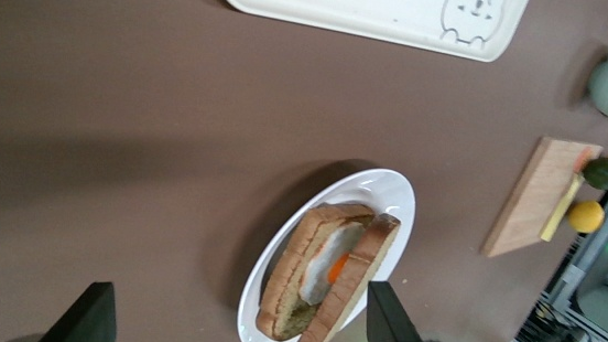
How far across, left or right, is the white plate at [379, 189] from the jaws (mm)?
From here, 118 millimeters to the right.

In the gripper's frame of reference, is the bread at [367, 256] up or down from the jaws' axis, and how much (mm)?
The up/down move of the end effector in its own frame that lines it up with the bread at [367, 256] is 61 millimeters down.

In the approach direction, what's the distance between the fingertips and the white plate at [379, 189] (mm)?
Still 253 millimeters.

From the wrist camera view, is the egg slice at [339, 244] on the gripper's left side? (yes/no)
No

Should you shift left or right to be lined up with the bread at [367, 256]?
Right for the bread at [367, 256].

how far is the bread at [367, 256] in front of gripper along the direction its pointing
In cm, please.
18.7 centimeters from the fingertips.

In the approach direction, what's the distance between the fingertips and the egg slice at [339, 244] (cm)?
Roughly 21.8 centimeters.

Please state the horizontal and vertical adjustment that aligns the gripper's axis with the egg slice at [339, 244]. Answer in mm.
Go 74 millimeters to the right and 62 millimeters down.

